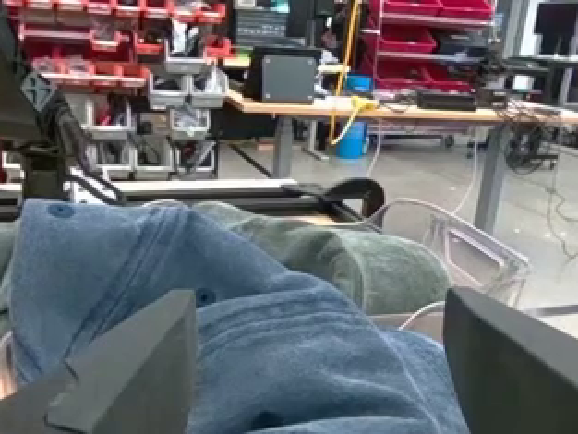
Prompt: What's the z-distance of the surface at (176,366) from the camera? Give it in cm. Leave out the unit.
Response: 8.9

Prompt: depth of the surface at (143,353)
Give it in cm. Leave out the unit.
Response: 7.7

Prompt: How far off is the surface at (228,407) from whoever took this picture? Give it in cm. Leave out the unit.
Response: 24.0

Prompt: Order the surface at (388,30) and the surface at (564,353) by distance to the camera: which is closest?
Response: surface at (564,353)

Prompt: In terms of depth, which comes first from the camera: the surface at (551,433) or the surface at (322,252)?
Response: surface at (551,433)

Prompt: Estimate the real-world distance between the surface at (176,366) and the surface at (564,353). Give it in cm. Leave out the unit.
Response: 5.4

